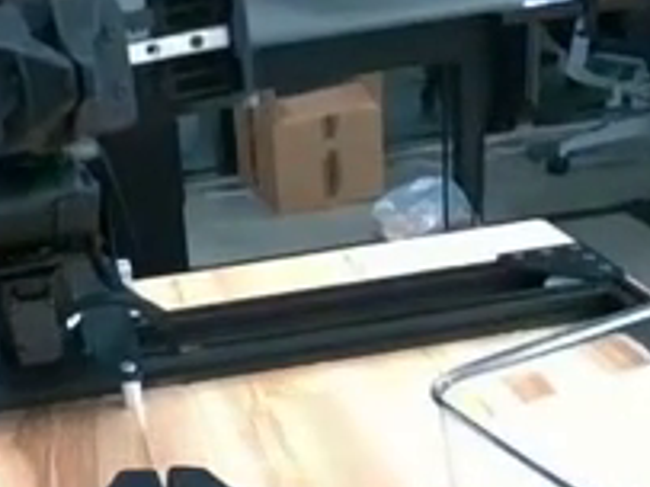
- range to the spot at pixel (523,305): 699 mm
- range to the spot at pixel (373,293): 724 mm
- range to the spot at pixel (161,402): 622 mm
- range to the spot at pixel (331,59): 1004 mm
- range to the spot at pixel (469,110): 2527 mm
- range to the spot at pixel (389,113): 3413 mm
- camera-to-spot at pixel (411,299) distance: 720 mm
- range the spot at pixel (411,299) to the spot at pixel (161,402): 190 mm
